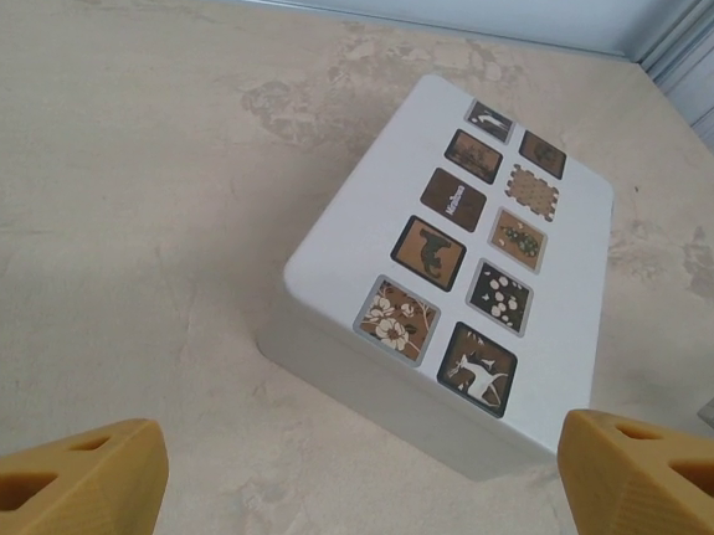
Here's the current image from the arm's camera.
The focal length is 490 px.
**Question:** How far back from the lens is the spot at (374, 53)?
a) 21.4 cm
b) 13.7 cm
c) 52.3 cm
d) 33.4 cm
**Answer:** c)

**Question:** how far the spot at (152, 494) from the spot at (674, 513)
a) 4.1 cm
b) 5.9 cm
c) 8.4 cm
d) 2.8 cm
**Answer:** c)

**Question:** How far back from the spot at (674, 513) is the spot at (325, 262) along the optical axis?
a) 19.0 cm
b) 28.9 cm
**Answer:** a)

